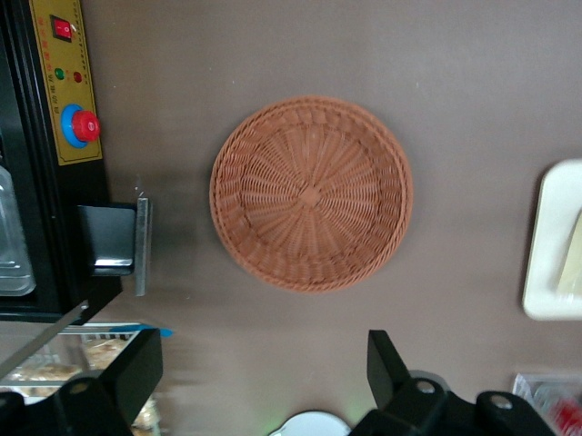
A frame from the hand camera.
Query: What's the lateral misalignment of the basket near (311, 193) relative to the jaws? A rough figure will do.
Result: 4 centimeters right
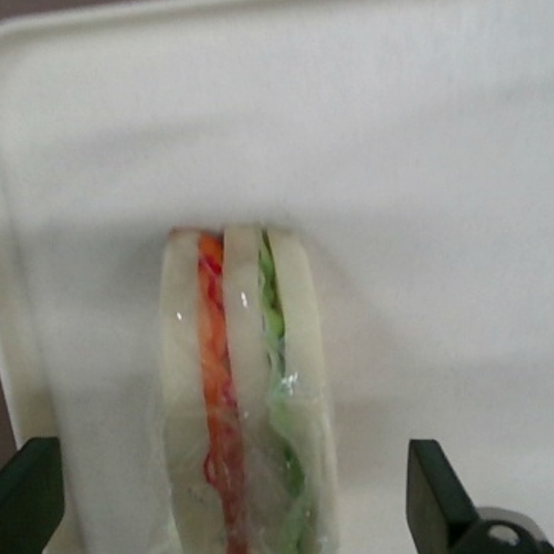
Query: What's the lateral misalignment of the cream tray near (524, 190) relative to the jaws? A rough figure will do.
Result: 9 centimeters right
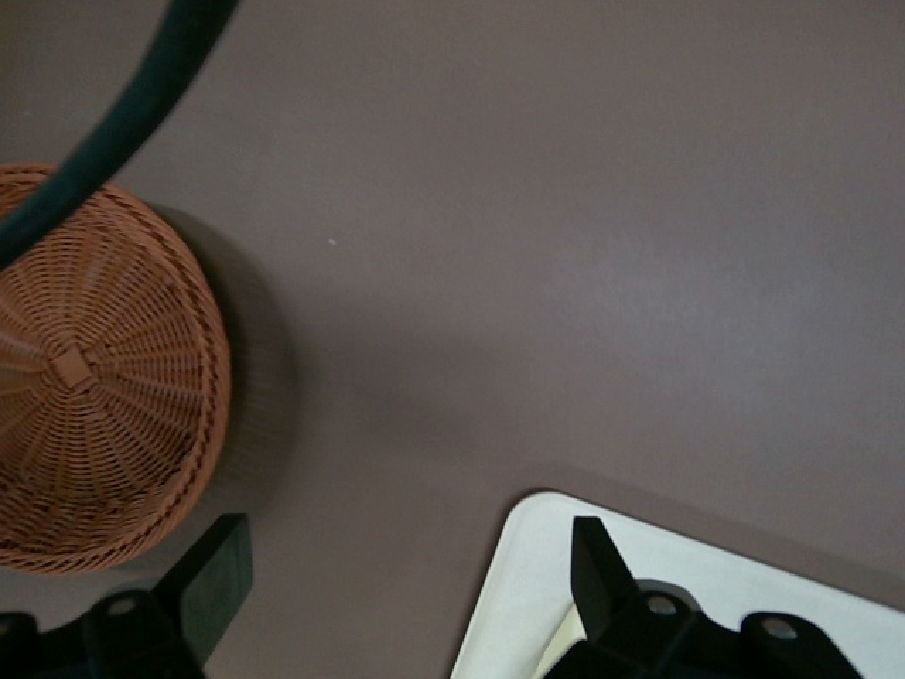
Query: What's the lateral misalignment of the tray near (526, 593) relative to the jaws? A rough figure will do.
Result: 7 centimeters right
